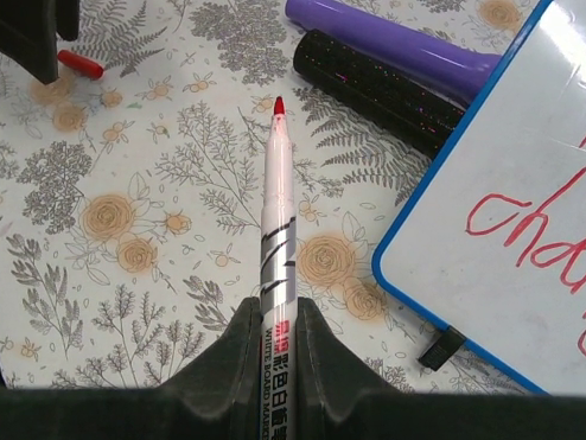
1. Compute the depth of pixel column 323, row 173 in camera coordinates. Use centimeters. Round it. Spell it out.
Thirty-eight centimetres
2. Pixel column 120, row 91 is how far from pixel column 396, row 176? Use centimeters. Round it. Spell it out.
Twenty-five centimetres
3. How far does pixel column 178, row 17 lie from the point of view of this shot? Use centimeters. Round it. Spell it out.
Forty-six centimetres
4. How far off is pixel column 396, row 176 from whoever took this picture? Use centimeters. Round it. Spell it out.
Thirty-eight centimetres
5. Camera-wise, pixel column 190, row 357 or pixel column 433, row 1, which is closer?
Pixel column 190, row 357
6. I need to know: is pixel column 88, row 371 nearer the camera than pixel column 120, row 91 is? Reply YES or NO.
YES
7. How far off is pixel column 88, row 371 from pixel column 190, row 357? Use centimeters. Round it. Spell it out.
Seven centimetres
